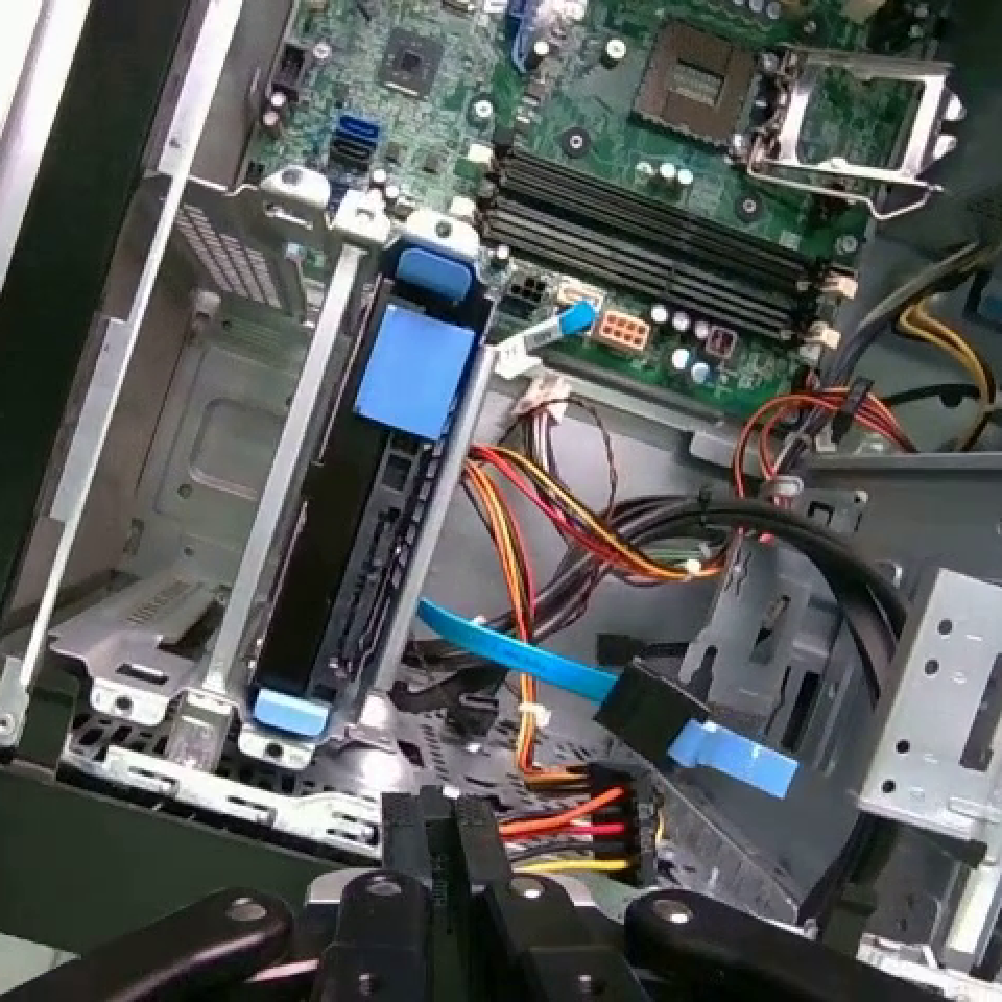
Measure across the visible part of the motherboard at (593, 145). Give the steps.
Actual size ≈ 24.2 cm
Endpoints: (280, 60), (868, 220)
Size in pixels = sqrt((868 - 280)^2 + (220 - 60)^2) = 609 px
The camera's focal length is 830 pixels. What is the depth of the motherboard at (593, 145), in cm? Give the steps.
Depth = focal length * actual size / size in pixels = 830 * 24.2 / 609 = 33.0 cm
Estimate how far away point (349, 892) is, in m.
0.11
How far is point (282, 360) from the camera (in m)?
0.34
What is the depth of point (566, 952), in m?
0.09
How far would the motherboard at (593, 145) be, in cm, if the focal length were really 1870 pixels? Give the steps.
Depth = focal length * actual size / size in pixels = 1870 * 24.2 / 609 = 74.3 cm
